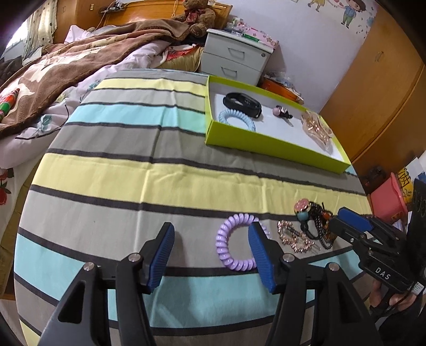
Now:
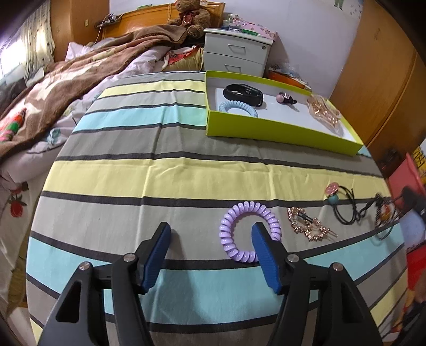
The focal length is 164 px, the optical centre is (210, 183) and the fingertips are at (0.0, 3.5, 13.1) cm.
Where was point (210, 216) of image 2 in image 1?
[207, 225]
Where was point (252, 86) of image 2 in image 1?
[251, 97]
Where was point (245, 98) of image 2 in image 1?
[244, 109]
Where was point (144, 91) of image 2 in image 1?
[143, 88]
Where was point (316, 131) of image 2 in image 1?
[308, 149]
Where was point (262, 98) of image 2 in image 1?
[260, 110]
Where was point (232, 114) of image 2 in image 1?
[232, 126]
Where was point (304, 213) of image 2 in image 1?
[292, 226]
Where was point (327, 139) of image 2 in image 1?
[317, 157]
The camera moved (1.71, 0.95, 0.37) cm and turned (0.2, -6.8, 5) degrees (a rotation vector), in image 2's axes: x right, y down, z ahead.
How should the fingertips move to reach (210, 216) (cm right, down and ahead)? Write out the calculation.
In image 1: (207, 225)
Lens distortion: small
With the camera's turn undone = (207, 225) rotated by (-0.2, 6.8, -5) degrees = (230, 225)
Disparity in x = 230 - 210 = 20 px
Pixels from centre = 230 - 210 = 20 px
Depth = (focal length × move right - pixels from centre × move ahead) / disparity = (164 × 1.71 - 20 × 0.37) / 20 = (280.44 - 7.4) / 20 = 273.04 / 20 = 13.7 cm
Right of the camera = (x - centre x) × depth / focal length = (210 - 210) × 13.7 / 164 = 0.0 cm
Down from the camera = (y - centre y) × depth / focal length = (216 - 183) × 13.7 / 164 = 2.8 cm
Offset = (right, down, depth) - fingertips = (0.0, 2.8, 13.7) - (0.0, 3.5, 13.1) = (0.0, -0.7, 0.6) cm
Between the fingers? maybe
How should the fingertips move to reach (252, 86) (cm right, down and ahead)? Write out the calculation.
In image 1: (251, 97)
Lens distortion: too large to triangulate
Depth by eye ≈ 26.4 cm
Right of the camera ≈ 7.9 cm
Down from the camera ≈ -18.2 cm
Offset = (right, down, depth) - fingertips = (7.9, -18.2, 26.4) - (0.0, 3.5, 13.1) = (7.9, -21.7, 13.3) cm
Between the fingers? no
